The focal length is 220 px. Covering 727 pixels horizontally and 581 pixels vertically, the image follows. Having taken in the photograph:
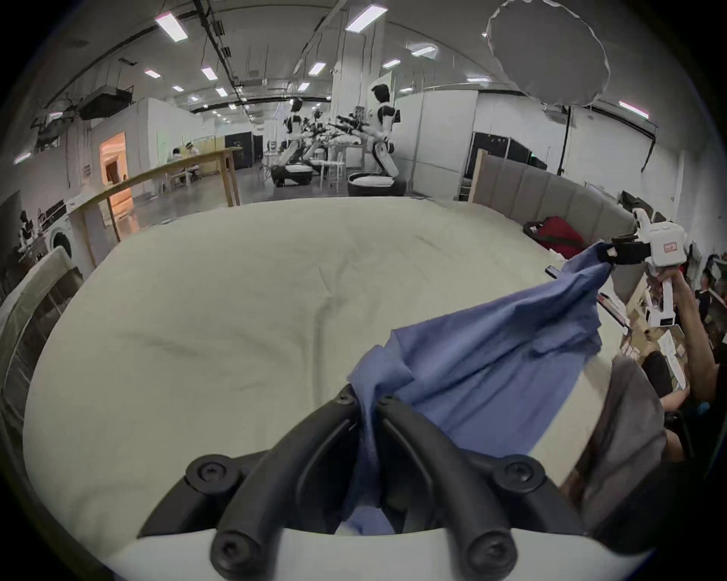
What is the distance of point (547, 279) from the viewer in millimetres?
509

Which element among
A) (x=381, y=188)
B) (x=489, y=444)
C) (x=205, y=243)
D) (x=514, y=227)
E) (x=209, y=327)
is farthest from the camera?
(x=381, y=188)

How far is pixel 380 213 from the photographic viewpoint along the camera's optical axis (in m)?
0.783

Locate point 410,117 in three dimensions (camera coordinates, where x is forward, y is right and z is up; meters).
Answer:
(2.755, 0.776, 2.884)

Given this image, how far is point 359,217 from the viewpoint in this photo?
0.713 meters

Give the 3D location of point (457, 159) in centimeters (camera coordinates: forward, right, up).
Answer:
(235.7, 126.0, 175.9)

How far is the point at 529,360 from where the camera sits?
0.212 metres

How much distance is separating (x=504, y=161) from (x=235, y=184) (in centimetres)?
231.2

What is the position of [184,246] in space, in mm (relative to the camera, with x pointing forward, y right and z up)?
(489, -534, 133)

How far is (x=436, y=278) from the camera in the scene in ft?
1.417

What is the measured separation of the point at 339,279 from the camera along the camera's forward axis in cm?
39.9

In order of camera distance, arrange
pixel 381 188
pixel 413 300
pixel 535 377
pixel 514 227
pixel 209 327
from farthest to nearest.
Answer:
1. pixel 381 188
2. pixel 514 227
3. pixel 413 300
4. pixel 209 327
5. pixel 535 377

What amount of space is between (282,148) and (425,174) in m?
2.489

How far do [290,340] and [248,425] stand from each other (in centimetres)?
12.7

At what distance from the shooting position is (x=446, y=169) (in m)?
2.589

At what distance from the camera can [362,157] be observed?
13.512 ft

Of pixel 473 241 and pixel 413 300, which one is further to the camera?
pixel 473 241

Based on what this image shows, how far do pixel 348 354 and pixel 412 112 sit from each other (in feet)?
12.988

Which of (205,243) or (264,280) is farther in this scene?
(205,243)

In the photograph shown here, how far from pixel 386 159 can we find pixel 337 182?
100.0 cm

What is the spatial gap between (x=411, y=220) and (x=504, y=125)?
7526mm

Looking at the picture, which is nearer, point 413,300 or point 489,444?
point 489,444

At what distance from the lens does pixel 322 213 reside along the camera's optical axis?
0.728 meters
